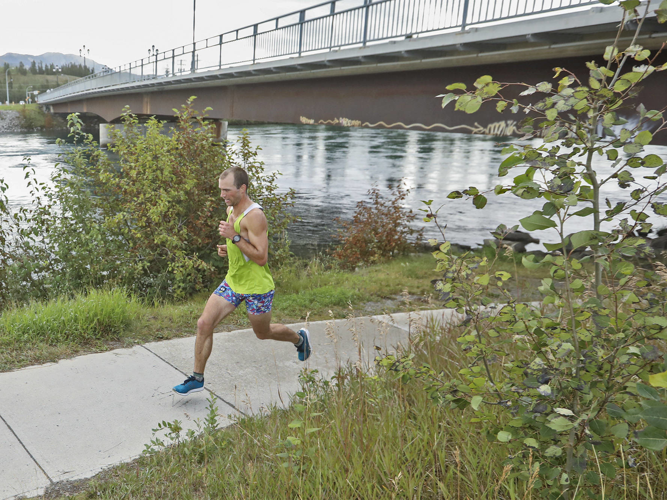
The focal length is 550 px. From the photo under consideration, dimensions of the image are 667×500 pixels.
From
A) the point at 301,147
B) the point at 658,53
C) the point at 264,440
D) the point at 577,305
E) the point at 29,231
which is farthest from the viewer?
the point at 301,147

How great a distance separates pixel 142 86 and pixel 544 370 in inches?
1290

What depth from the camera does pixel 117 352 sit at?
5445 mm

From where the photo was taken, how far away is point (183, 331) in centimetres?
634

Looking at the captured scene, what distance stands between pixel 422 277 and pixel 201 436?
24.5ft

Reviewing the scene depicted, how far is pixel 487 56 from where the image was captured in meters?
11.2

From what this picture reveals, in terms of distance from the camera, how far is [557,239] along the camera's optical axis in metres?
21.7

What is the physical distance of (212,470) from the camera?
11.0ft

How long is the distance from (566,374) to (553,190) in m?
0.85

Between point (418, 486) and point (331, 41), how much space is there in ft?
45.5

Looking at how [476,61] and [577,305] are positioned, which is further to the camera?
[476,61]

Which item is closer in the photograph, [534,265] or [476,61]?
[534,265]

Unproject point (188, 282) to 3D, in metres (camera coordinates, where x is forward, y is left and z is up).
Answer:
(8.77, 2.34, -0.53)

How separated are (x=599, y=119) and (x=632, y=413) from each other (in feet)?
4.52

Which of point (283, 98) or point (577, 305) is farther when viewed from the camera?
point (283, 98)

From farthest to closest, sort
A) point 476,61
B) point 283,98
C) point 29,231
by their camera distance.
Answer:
point 283,98 > point 476,61 > point 29,231

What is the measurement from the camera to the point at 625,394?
2.38 m

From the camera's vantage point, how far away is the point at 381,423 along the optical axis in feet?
11.0

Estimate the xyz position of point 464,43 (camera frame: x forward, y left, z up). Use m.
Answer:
(10.93, -2.60, 4.11)

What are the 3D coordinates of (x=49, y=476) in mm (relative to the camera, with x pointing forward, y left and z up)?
(3352, 1770, -1412)

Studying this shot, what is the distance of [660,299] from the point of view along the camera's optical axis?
7.96 ft

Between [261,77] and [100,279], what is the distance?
12.3m

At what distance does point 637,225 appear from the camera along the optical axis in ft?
7.60
